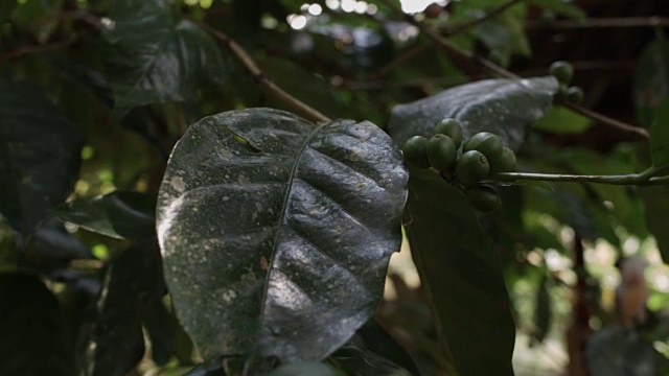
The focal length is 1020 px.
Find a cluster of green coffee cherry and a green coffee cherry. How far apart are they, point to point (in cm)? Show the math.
Cluster of green coffee cherry: at (464, 161), depth ~ 36.3 cm
Green coffee cherry: at (484, 144), depth ~ 36.8 cm
Difference in the image plane ~ 1.0 cm
Depth difference = 36.8 - 36.3 = 0.5 cm
Distance = sqrt(difference in the image plane**2 + depth difference**2) = sqrt(1.0**2 + 0.5**2) = 1.1 cm
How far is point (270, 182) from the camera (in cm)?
35.4
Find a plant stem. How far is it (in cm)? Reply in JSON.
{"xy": [597, 180], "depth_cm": 35.3}
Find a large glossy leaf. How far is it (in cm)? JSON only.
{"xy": [278, 232], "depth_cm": 33.2}
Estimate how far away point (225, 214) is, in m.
0.330
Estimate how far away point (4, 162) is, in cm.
47.7
